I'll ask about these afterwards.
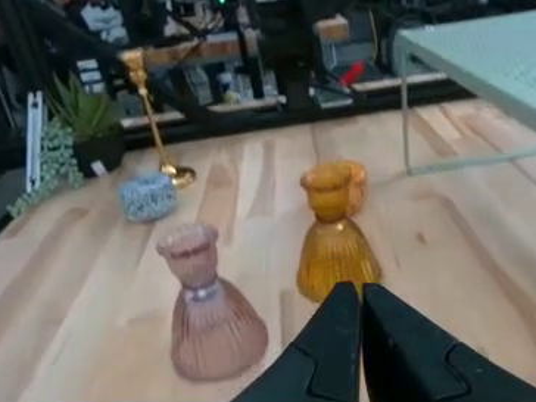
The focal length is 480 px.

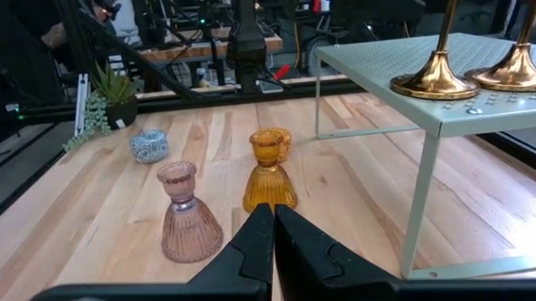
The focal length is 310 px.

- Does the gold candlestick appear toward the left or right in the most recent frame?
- Right.
